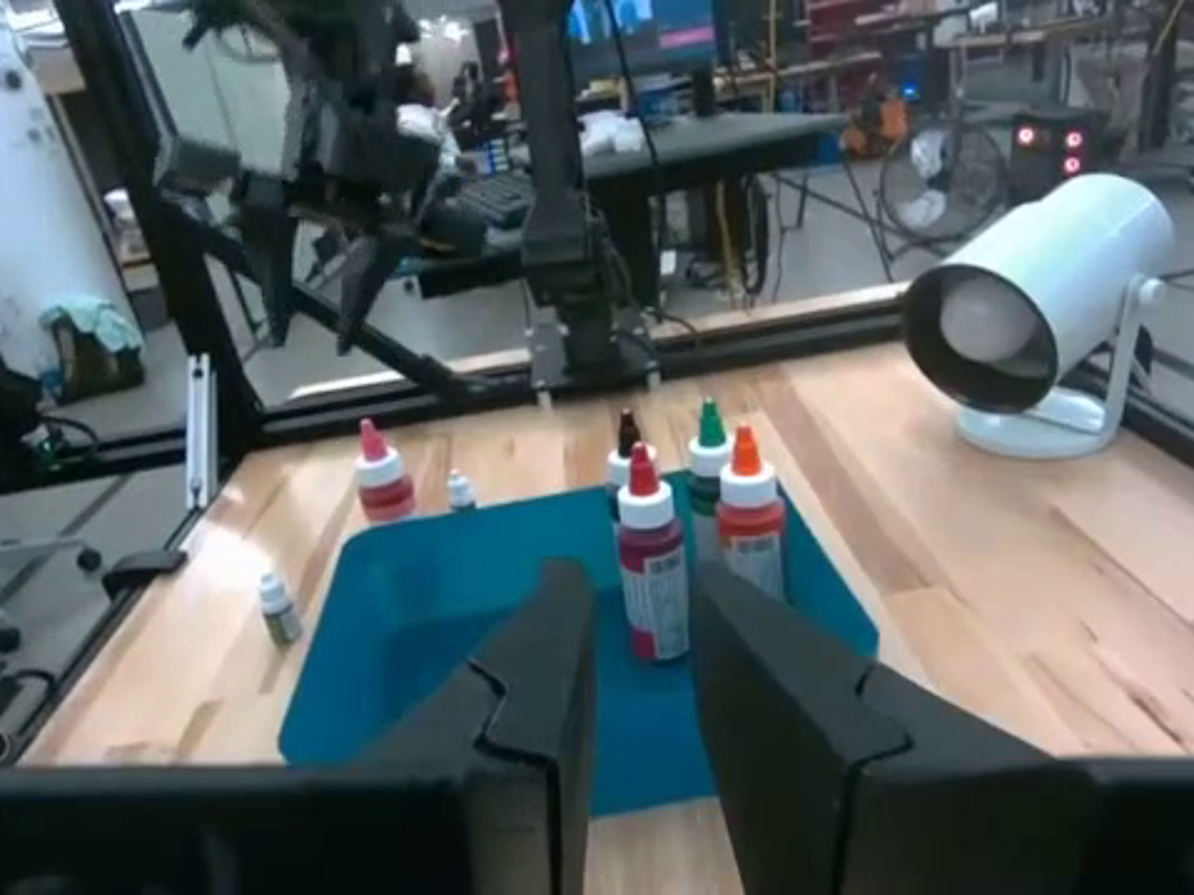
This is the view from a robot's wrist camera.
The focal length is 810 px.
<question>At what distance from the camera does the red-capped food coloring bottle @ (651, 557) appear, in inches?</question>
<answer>That's 15.9 inches.</answer>
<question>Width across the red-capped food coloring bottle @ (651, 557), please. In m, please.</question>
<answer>About 0.032 meters across.</answer>
